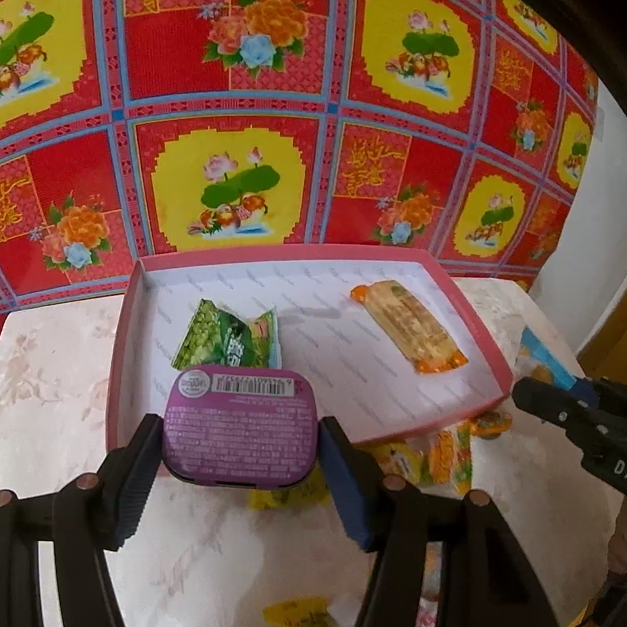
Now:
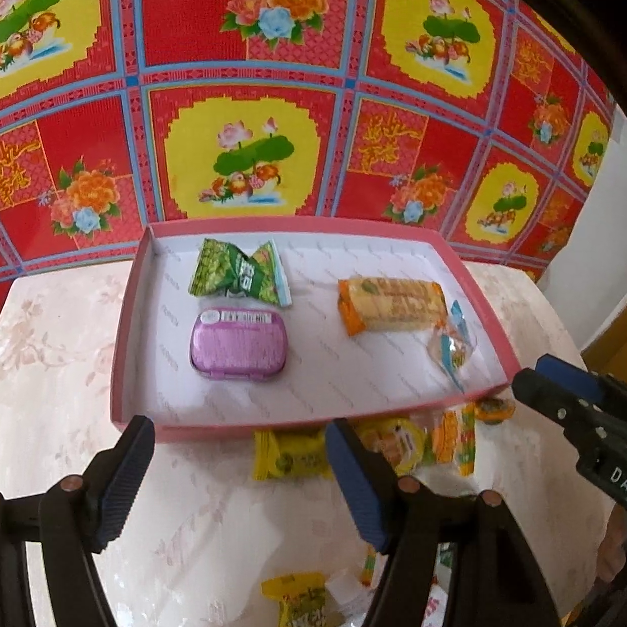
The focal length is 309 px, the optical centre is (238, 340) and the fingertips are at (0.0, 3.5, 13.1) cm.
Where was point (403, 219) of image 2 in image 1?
[391, 241]
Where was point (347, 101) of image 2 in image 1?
[330, 126]
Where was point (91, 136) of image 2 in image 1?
[80, 171]
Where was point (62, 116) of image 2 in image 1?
[51, 151]
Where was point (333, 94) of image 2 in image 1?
[316, 120]
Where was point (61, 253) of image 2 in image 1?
[53, 288]
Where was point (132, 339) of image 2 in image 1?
[127, 371]
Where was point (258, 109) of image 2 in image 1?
[243, 140]
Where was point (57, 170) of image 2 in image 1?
[48, 205]
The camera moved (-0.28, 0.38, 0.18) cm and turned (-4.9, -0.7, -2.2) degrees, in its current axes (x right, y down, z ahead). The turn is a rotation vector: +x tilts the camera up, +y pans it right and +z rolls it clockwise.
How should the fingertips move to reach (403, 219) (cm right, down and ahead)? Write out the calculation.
In image 1: (391, 241)
Lens distortion: too large to triangulate
Estimated depth ≈ 25.2 cm
Right of the camera ≈ 16.1 cm
Down from the camera ≈ -11.7 cm
From the fingertips = (right, down, depth) - fingertips = (16.1, -11.7, 25.2) - (0.0, 3.5, 13.1) = (16.1, -15.2, 12.1) cm
If I closed now, would that point be between the fingertips? no
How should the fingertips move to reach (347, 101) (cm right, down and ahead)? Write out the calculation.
In image 1: (330, 126)
Lens distortion: too large to triangulate
Estimated depth ≈ 16.2 cm
Right of the camera ≈ 7.9 cm
Down from the camera ≈ -17.2 cm
From the fingertips = (right, down, depth) - fingertips = (7.9, -17.2, 16.2) - (0.0, 3.5, 13.1) = (7.9, -20.7, 3.1) cm
If I closed now, would that point be between the fingertips? no
